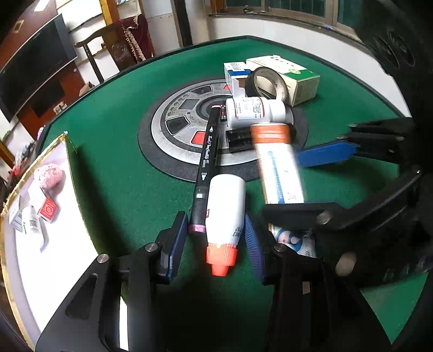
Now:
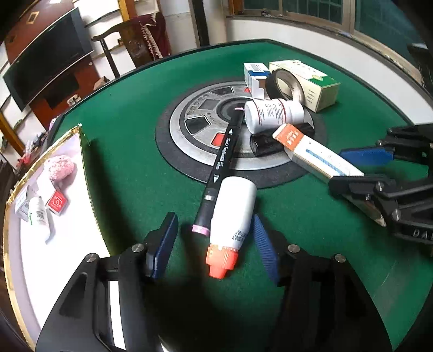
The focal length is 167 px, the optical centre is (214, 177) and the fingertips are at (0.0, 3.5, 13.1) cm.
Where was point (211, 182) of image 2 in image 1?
[200, 180]
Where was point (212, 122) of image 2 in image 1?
[192, 121]
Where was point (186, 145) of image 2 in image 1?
[167, 145]
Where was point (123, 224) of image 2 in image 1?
[110, 227]
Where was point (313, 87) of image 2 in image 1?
[289, 81]
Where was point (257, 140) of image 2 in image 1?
[229, 136]
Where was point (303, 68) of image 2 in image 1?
[281, 63]
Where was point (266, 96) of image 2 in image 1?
[245, 95]
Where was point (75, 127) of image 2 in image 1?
[62, 135]
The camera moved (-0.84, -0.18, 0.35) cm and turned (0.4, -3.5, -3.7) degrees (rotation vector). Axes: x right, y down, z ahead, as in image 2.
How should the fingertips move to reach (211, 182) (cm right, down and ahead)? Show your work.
In image 1: (200, 180)
Lens distortion: small
Corrected for the turn = (200, 180) rotated by (-0.4, 3.5, 3.7) degrees = (210, 181)
Parallax in x = 210 − 211 = -1 px, too small to triangulate
Estimated depth ≈ 13.8 cm
Right of the camera = (x − centre x) × depth / focal length = (211 − 214) × 13.8 / 167 = -0.2 cm
Down from the camera = (y − centre y) × depth / focal length = (182 − 177) × 13.8 / 167 = 0.4 cm
Offset = (right, down, depth) − fingertips = (-0.2, 0.4, 13.8) − (0.0, 3.5, 13.1) = (-0.2, -3.1, 0.7) cm
Between the fingers? no
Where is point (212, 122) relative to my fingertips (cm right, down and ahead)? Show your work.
In image 1: (192, 121)
Lens distortion: small
Corrected for the turn = (192, 121) rotated by (-0.4, 3.5, 3.7) degrees = (206, 122)
Parallax in x = 206 − 212 = -6 px, too small to triangulate
Estimated depth ≈ 19.8 cm
Right of the camera ≈ -0.2 cm
Down from the camera ≈ -6.8 cm
Offset = (right, down, depth) − fingertips = (-0.2, -6.8, 19.8) − (0.0, 3.5, 13.1) = (-0.2, -10.3, 6.7) cm
Between the fingers? no
